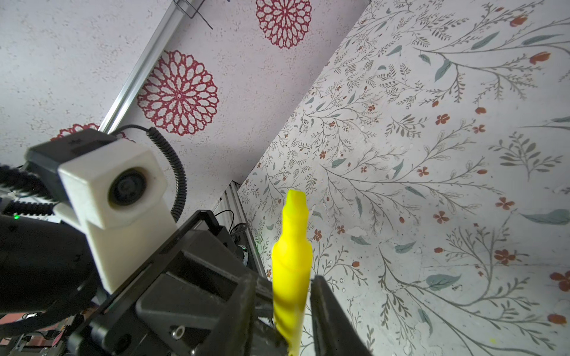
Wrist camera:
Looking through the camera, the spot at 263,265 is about 0.416 m away.
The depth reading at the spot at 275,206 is 0.472 m.
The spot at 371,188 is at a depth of 0.315 m.
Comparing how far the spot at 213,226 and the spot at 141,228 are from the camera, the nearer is the spot at 141,228.
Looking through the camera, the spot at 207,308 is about 0.103 m away.
